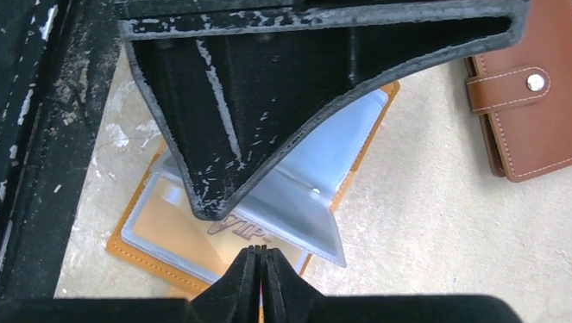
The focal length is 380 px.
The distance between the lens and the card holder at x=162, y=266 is 20.1cm.
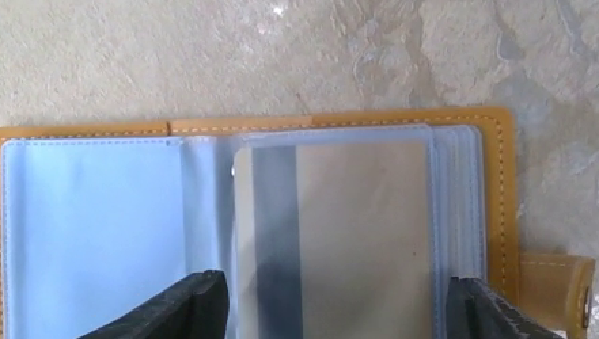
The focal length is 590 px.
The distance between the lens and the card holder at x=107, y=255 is 18.1cm.
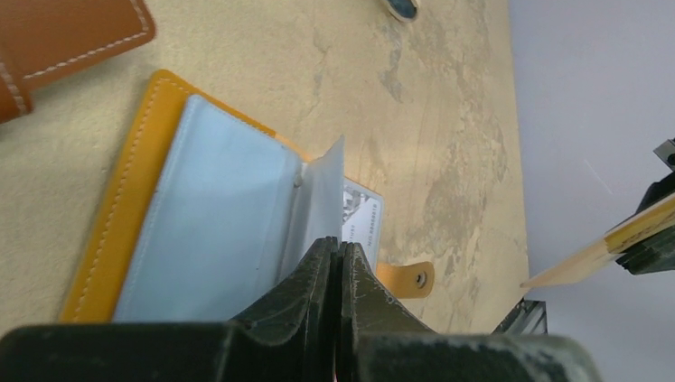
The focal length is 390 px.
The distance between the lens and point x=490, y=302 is 42.3cm.
